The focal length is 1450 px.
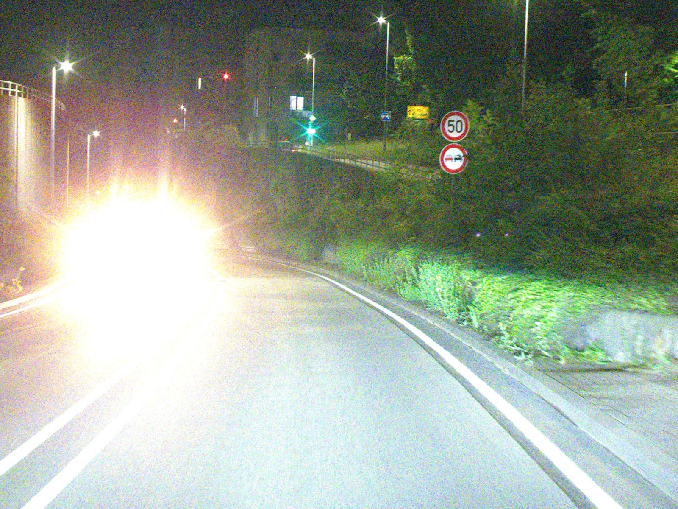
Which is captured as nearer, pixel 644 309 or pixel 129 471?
pixel 129 471

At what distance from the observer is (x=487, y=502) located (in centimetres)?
807

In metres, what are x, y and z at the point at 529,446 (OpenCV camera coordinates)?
(1.32, 1.33, 10.07)

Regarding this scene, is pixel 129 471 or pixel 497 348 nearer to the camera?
pixel 129 471

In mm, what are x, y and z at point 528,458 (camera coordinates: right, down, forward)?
(1257, 1344, 9629)

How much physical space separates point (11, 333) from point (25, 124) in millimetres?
21611

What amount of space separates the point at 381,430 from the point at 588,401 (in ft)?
5.87

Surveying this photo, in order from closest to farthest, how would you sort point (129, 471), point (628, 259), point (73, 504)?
point (73, 504), point (129, 471), point (628, 259)

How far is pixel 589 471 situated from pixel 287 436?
7.91 ft

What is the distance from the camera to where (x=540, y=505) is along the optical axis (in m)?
7.89

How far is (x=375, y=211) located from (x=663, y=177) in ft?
94.4

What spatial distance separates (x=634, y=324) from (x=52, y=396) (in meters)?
5.63

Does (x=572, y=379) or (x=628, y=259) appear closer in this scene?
(x=572, y=379)

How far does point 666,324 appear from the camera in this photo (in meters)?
13.8

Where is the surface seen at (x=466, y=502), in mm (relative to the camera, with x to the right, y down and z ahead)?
(709, 1371, 8070)

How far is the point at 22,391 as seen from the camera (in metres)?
13.3

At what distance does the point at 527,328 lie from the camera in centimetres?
1699

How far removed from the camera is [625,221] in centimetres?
1698

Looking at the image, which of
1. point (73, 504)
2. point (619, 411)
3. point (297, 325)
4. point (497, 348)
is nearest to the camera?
point (73, 504)

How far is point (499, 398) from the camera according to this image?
42.1ft

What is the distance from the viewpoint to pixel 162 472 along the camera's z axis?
29.4ft

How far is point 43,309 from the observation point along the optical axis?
26277 millimetres

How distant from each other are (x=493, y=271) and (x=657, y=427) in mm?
10782
